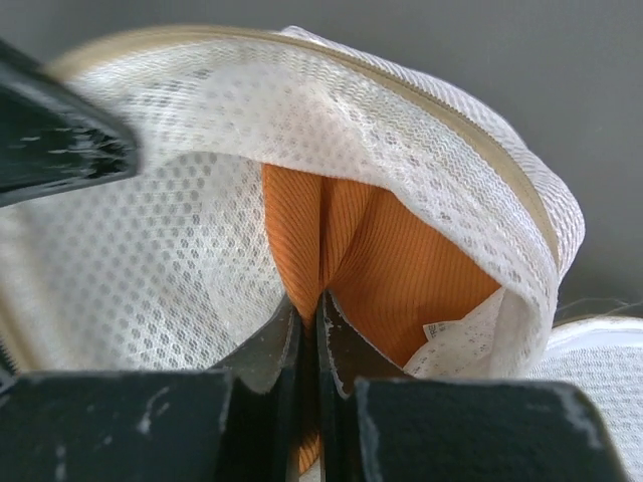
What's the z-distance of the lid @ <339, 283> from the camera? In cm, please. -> Not found.
